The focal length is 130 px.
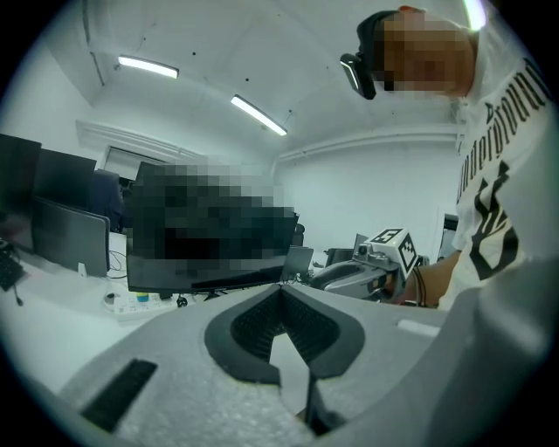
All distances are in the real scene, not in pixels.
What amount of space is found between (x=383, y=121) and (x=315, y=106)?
135.3 cm

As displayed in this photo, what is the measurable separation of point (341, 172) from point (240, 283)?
8.894 ft

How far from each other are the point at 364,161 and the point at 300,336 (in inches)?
112.20

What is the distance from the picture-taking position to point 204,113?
94.77 inches

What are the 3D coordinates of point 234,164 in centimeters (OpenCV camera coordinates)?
(-115.2, -146.3, 311.4)

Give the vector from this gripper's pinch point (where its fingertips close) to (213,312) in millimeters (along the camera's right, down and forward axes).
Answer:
(-44, -4, -51)

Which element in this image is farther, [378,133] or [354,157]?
[354,157]

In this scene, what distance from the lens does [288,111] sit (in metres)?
2.321

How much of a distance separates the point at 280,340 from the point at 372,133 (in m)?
2.768

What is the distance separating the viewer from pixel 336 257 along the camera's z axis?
1314 millimetres

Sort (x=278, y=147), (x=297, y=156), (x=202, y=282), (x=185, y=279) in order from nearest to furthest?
(x=185, y=279) → (x=202, y=282) → (x=297, y=156) → (x=278, y=147)

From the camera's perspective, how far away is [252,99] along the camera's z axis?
84.39 inches

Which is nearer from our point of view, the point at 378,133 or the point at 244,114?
the point at 378,133

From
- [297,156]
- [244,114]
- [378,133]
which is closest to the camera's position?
[378,133]

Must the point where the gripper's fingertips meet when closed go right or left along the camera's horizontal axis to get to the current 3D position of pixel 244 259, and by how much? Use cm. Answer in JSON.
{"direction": "left", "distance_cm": 14.4}

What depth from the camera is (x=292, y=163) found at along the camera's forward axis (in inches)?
139.95

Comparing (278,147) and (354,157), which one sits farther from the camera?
(278,147)

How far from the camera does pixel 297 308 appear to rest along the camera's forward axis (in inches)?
3.24

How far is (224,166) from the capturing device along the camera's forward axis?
287.6 cm

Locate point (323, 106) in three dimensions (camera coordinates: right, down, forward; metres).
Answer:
(0.836, -2.213, 1.969)

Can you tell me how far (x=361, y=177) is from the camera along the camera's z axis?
213.5cm

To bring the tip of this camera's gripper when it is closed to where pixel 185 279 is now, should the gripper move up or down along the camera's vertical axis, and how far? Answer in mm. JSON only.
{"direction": "down", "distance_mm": 132}

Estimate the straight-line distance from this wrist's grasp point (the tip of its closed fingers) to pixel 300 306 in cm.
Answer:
3.1

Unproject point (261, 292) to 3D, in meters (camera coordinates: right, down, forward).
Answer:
(-0.014, 0.053, 0.093)

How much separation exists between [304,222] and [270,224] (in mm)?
2452

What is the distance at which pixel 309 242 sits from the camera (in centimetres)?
272.3

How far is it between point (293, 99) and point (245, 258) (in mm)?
2955
